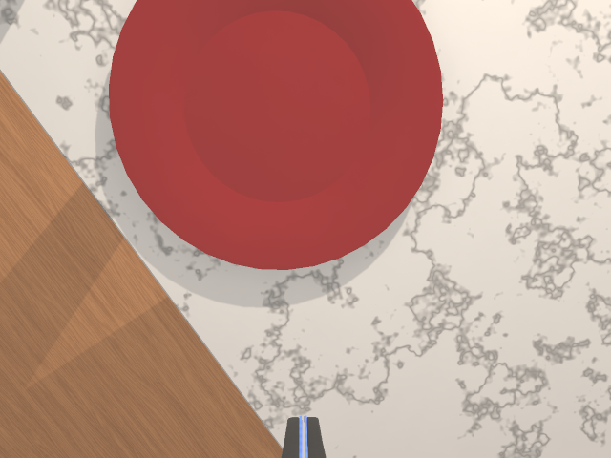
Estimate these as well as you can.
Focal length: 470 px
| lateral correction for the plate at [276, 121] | Left. |
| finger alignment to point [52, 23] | Left: 19.1 centimetres / up: 15.3 centimetres. |
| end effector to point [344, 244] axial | 26.5 centimetres. |
